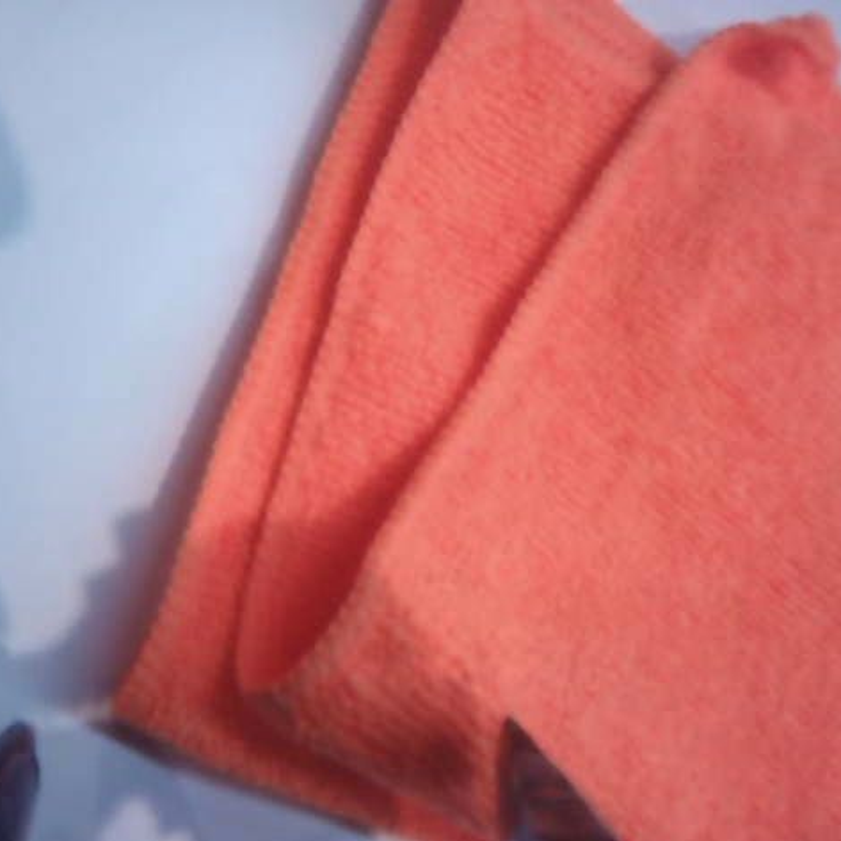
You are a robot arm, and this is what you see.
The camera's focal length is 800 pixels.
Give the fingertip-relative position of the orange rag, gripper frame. Looks like 0.043 metres to the right, 0.009 metres up and 0.048 metres forward.
